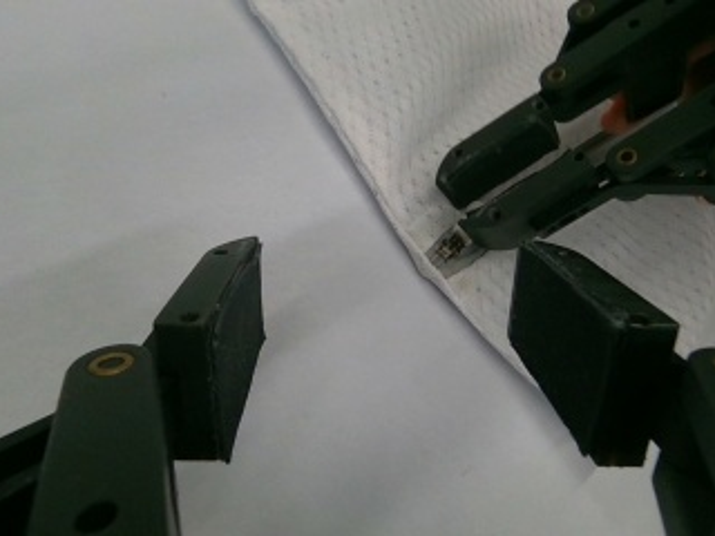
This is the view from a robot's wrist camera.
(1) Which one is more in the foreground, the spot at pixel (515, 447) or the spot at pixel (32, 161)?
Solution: spot at pixel (32, 161)
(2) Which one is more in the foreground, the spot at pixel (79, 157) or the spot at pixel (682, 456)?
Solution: spot at pixel (682, 456)
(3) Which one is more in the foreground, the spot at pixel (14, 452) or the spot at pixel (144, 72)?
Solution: spot at pixel (14, 452)
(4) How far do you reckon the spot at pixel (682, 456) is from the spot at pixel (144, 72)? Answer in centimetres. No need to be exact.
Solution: 16
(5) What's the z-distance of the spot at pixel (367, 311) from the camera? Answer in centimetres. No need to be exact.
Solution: 15
